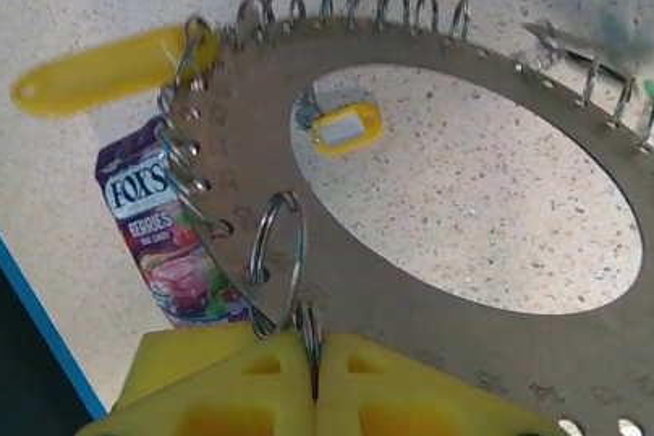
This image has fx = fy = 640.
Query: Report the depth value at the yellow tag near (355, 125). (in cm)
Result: It's 34.5 cm away.
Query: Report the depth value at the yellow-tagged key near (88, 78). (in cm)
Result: It's 14.9 cm away.
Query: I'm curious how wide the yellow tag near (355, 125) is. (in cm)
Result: Approximately 2.3 cm.
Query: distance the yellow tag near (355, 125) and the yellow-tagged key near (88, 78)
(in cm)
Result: I'd say 21.1 cm.
